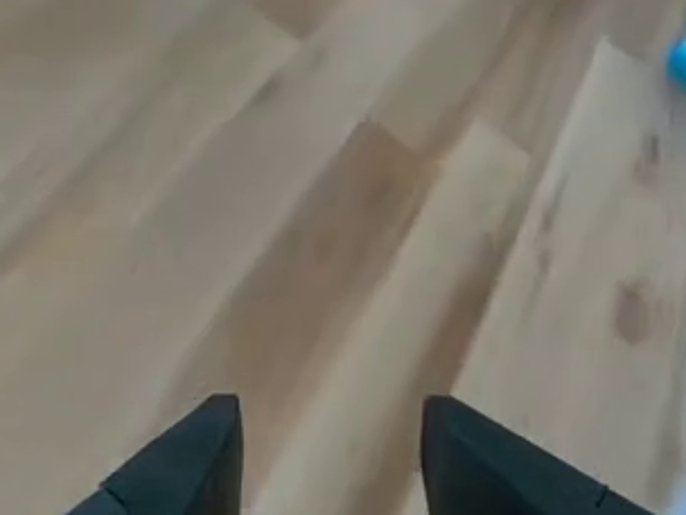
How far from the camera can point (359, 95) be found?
0.346 meters

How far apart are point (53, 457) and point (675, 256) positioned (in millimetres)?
315

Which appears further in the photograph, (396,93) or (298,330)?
(396,93)

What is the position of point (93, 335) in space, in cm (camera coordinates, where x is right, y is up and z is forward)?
(-8.1, -2.5, 22.9)

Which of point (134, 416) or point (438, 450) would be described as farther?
point (134, 416)

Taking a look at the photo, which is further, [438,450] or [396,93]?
[396,93]

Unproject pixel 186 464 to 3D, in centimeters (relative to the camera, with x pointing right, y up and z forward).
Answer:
(-1.7, -2.2, 7.6)

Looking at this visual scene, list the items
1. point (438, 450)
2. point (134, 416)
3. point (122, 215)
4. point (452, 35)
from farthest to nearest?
point (452, 35)
point (122, 215)
point (134, 416)
point (438, 450)

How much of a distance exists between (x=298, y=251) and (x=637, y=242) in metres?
0.187

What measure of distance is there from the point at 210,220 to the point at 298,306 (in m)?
0.046

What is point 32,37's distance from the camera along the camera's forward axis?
28.2cm

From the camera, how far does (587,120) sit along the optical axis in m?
0.417

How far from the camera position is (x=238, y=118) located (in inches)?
12.02

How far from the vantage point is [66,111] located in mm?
270

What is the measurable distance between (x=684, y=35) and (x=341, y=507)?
0.435 metres

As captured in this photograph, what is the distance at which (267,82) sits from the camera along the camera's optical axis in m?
0.324

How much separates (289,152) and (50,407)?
147 millimetres

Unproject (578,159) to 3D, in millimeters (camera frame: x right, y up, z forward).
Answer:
(120, 50, 393)

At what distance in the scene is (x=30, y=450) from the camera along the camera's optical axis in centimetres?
20.1

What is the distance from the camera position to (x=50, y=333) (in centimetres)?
22.3

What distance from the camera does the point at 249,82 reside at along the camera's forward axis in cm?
31.9

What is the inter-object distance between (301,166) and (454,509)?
0.230 metres

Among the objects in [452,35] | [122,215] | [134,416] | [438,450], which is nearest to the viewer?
[438,450]
